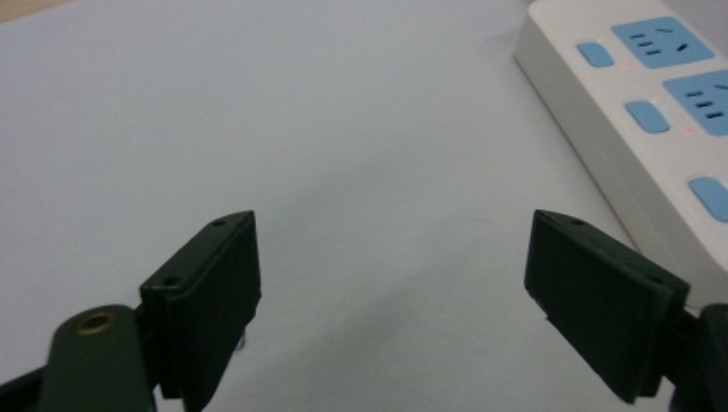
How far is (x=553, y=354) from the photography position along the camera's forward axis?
135 millimetres

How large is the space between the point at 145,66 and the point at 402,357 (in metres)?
0.23

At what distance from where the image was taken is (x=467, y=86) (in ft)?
0.68

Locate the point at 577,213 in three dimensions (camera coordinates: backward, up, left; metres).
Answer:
(-0.164, -0.003, -0.095)

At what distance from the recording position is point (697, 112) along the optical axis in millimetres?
154

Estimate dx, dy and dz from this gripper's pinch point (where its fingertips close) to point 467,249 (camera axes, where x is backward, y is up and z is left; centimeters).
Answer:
(-4.4, -1.1, -3.4)

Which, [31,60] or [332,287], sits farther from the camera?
[31,60]

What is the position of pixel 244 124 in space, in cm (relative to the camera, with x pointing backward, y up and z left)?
(-20.1, 4.4, 6.4)

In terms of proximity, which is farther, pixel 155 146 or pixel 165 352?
pixel 155 146

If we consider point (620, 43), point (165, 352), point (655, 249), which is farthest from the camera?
point (620, 43)

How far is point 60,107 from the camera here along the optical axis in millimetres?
214

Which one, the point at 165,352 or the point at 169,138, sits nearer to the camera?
the point at 165,352

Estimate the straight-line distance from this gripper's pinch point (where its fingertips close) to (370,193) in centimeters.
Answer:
6.3

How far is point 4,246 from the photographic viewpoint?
168 mm

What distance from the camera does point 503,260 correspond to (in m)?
0.15

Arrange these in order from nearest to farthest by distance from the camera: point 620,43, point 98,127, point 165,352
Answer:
point 165,352 → point 620,43 → point 98,127

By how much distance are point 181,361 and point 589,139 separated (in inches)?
7.10

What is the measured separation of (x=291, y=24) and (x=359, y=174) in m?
0.13

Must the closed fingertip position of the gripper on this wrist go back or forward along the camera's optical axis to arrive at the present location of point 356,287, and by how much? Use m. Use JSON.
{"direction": "forward", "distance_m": 0.037}

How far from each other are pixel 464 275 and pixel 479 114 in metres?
0.09

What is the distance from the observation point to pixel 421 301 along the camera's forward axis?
0.482 ft

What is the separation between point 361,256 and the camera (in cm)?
15.8

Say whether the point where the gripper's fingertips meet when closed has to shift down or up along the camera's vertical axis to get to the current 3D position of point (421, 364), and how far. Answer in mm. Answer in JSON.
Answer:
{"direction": "down", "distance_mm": 50}

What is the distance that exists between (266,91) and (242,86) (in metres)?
0.02

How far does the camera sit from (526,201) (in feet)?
0.55

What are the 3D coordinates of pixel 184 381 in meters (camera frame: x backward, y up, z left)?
(-0.067, -0.032, 0.032)

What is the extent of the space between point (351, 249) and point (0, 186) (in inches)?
7.12
